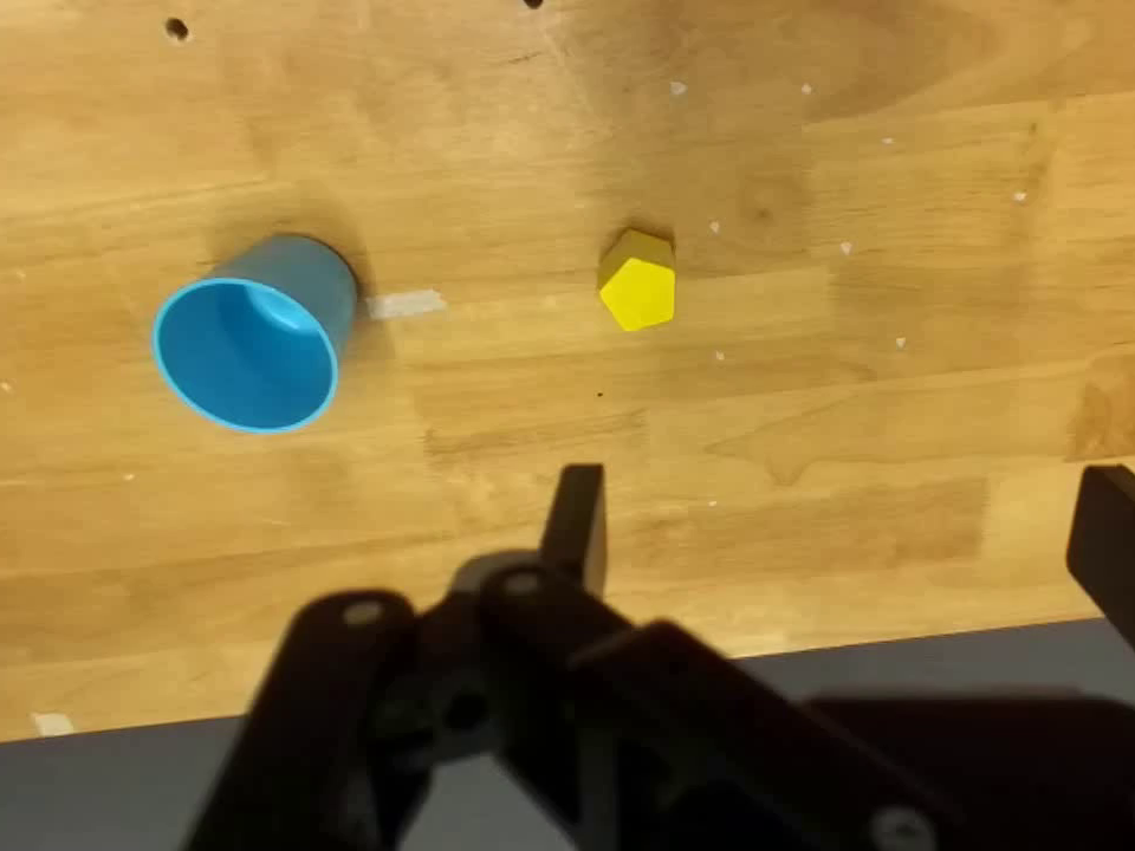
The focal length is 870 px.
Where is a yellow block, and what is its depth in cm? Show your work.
Position in the image: (637, 275)
Edges: (636, 231), (636, 329)
Size in the image = 329 - 231 = 98 px
Real size ≈ 5.1 cm
Depth = focal length * real size / size in the image = 870 * 5.1 / 98 = 45.3 cm
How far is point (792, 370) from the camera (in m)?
0.510
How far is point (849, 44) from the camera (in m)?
0.414
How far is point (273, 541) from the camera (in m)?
0.550
